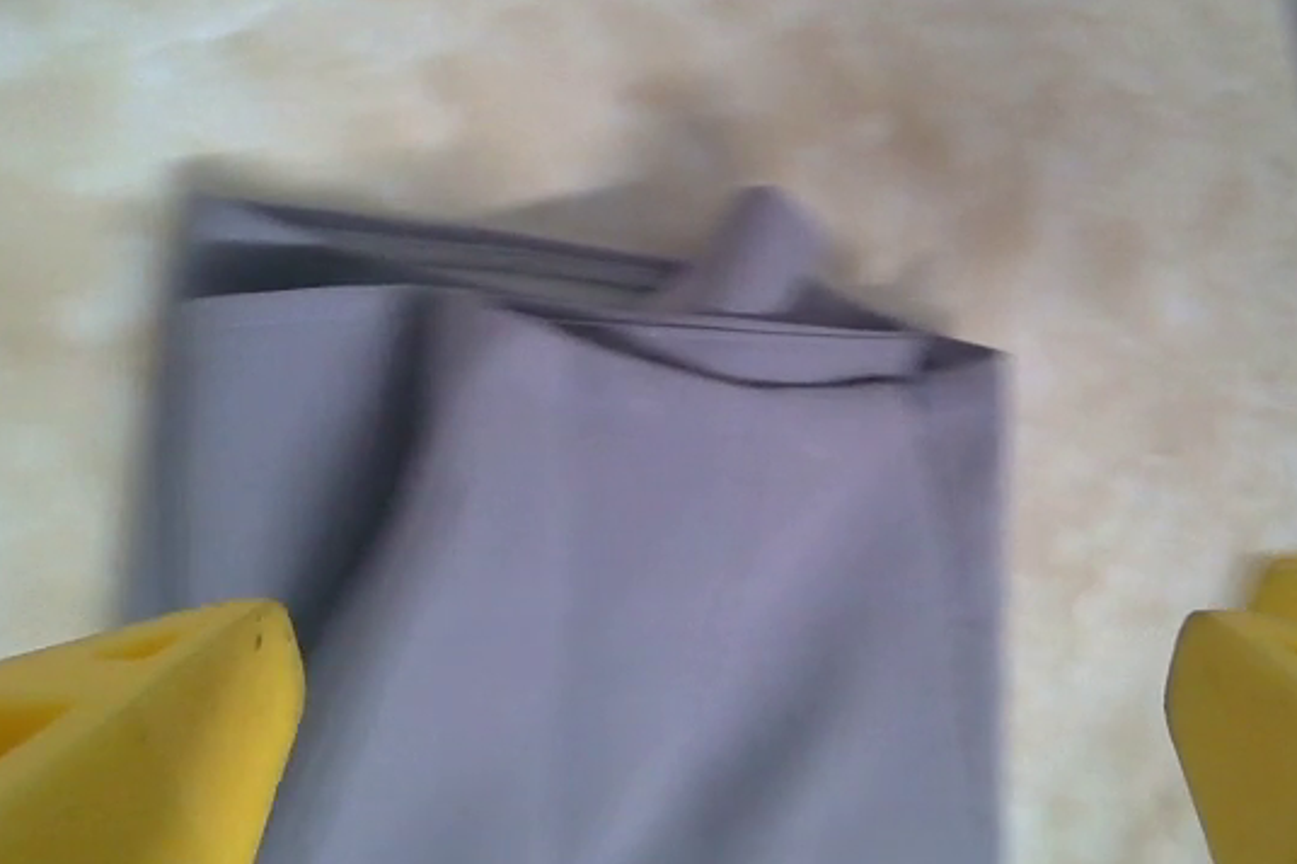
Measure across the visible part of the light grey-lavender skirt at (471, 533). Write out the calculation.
Physical size ≈ 24.6 cm
Edges: (131, 533), (1002, 533)
Size in pixels = 1002 - 131 = 871 px
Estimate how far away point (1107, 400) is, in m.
0.41
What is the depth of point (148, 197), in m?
0.21
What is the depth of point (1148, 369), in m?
0.43
